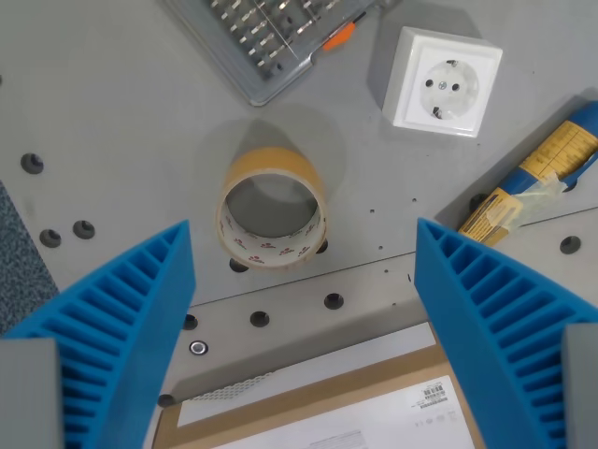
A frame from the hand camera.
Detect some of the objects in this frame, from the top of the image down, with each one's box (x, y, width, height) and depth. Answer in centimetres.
- gray drill bit case: [164, 0, 210, 107]; 40.1 cm
- white power socket: [383, 27, 120, 111]; 39.8 cm
- blue and yellow tube: [459, 101, 139, 145]; 42.8 cm
- yellow tape roll: [216, 148, 112, 120]; 45.4 cm
- cardboard box: [153, 343, 332, 106]; 48.7 cm

